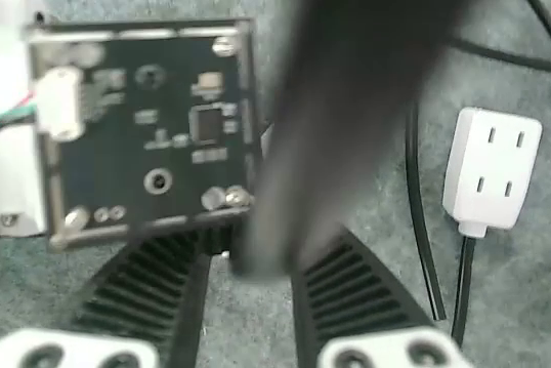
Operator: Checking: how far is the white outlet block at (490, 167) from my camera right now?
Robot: Roughly 196mm from the viewpoint.
